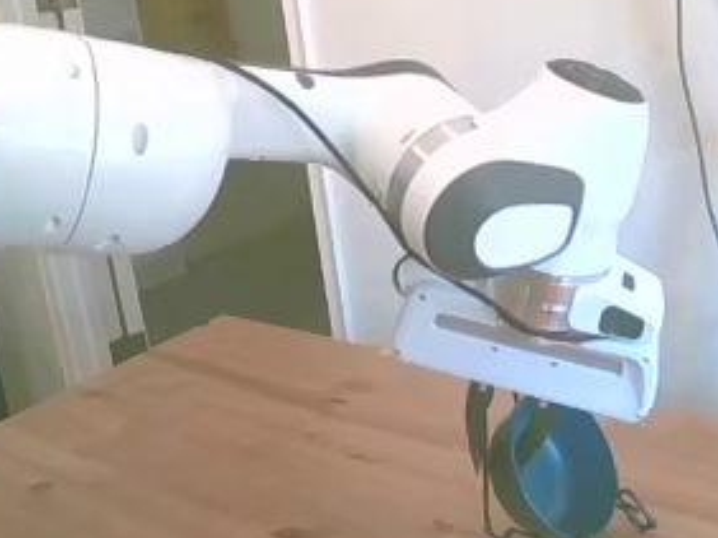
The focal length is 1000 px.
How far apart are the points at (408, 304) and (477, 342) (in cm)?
5.8
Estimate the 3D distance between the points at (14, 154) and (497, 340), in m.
0.409
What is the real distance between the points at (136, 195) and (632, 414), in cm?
43.2
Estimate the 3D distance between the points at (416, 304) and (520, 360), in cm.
8.7
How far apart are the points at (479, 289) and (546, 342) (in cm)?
6.2
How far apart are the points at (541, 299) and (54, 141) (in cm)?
36.1
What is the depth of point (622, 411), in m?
0.736
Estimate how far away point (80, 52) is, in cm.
46.7
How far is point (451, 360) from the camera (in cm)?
75.5
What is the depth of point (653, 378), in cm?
71.1
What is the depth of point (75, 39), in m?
0.477
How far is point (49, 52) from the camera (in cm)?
45.7
